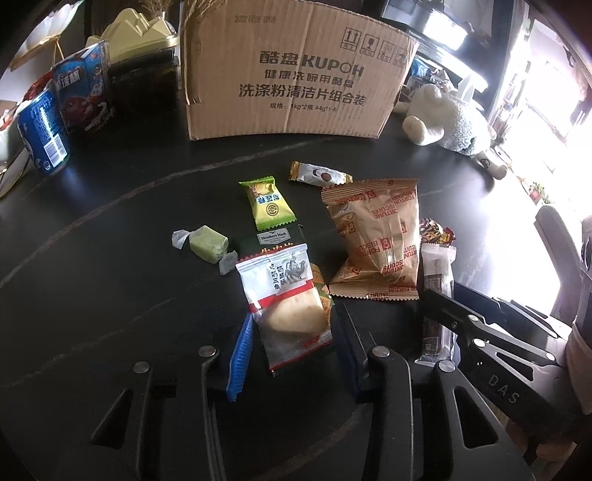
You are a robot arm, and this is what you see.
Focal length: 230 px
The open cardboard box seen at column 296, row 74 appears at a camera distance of 6.2 inches.
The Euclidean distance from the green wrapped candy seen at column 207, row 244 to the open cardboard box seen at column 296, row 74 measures 6.5 inches.
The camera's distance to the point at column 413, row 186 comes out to 5.3 inches.
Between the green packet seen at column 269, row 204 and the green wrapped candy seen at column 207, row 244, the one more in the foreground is the green wrapped candy.
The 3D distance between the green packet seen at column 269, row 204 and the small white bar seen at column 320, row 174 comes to 2.3 inches.
